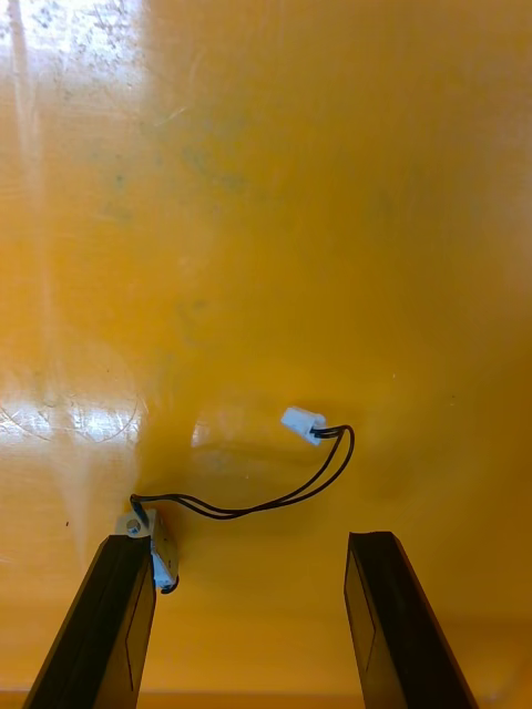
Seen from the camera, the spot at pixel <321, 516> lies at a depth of 11.9 cm.
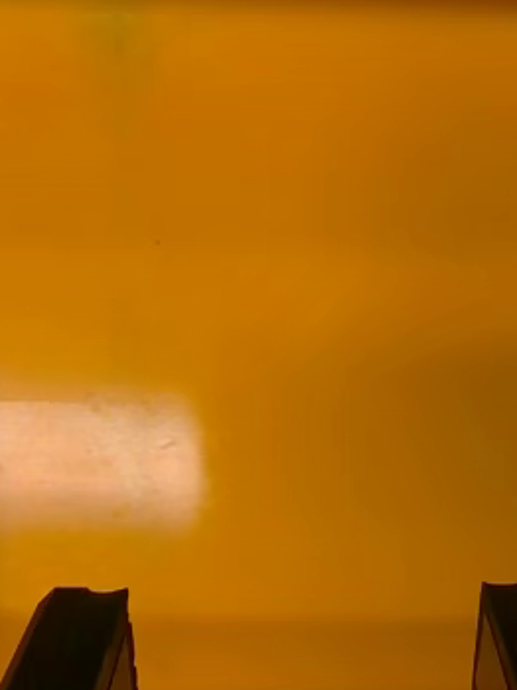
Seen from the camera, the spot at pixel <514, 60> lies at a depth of 19.8 cm.
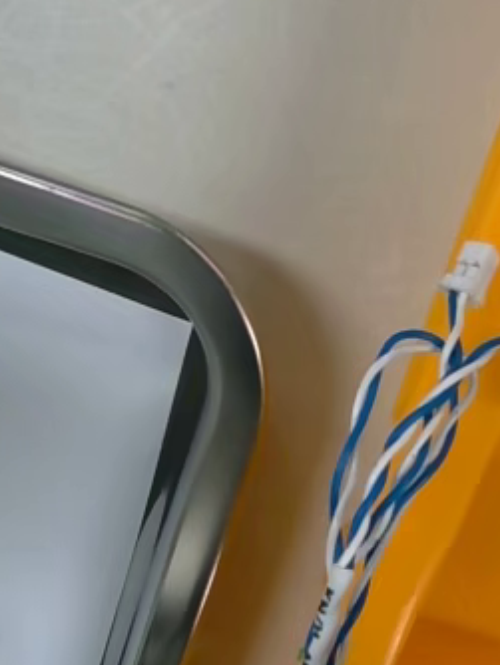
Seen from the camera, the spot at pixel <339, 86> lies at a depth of 17.9 cm.
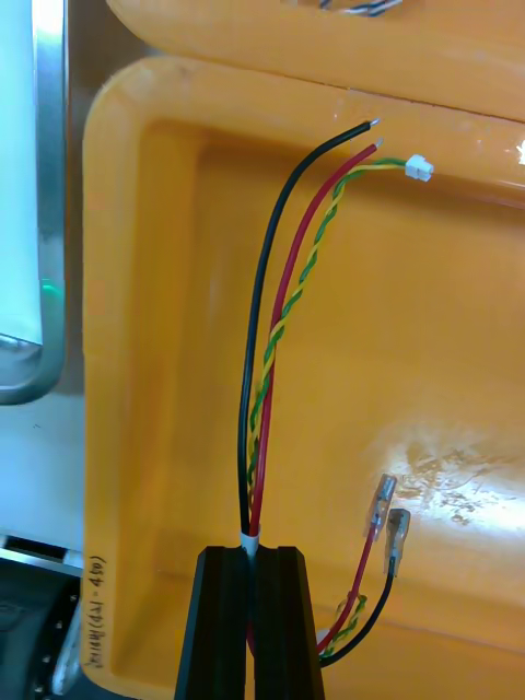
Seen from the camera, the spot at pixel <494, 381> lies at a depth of 20.9 cm.
